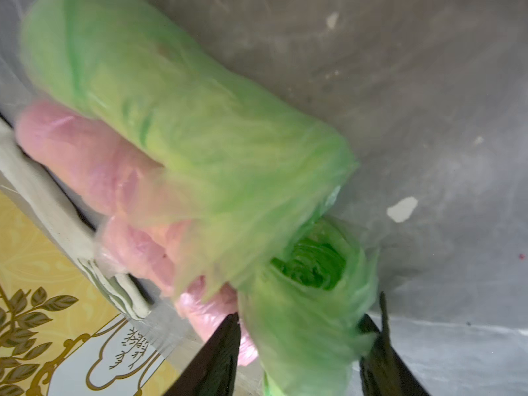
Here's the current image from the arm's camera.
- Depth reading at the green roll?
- 71 millimetres
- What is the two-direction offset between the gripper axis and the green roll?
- right by 6 millimetres, up by 27 millimetres
